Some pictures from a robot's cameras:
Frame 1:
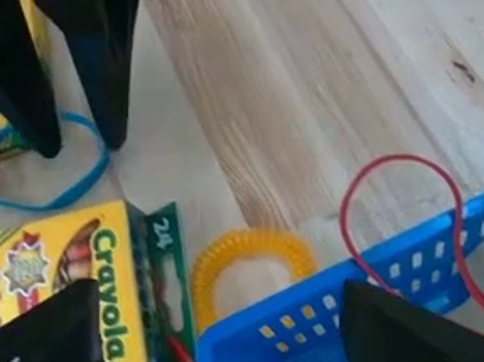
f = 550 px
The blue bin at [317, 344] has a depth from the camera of 19.8 cm.
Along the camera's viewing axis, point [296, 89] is 24.5 cm out.
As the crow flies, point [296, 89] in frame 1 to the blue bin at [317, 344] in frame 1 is 10.9 cm.
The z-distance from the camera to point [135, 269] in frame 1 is 20.3 cm.
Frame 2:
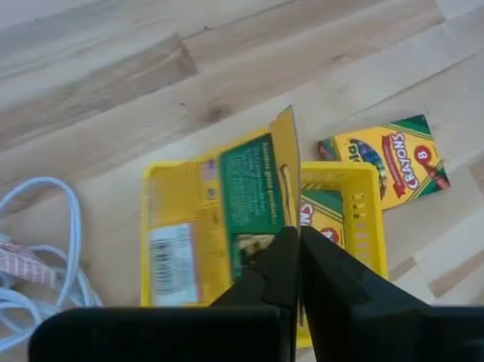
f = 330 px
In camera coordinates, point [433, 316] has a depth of 3.3 cm.
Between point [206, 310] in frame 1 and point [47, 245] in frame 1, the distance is 6.9 cm.
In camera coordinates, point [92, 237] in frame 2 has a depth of 23.7 cm.
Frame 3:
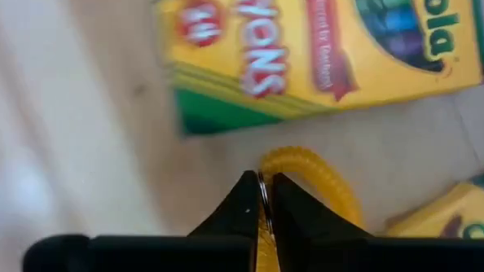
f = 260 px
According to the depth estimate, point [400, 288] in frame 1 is 17.3 cm from the camera.
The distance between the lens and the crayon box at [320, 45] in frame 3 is 8.5 cm.
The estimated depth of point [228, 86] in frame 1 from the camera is 25.3 cm.
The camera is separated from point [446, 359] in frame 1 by 7.5 cm.
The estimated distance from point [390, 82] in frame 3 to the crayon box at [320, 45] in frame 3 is 2.5 cm.
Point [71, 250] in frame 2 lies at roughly 22.0 cm from the camera.
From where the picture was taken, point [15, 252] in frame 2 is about 20.2 cm away.
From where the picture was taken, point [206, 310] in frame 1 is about 21.6 cm away.
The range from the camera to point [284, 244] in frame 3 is 7.9 cm.
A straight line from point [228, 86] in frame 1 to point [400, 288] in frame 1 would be 12.3 cm long.
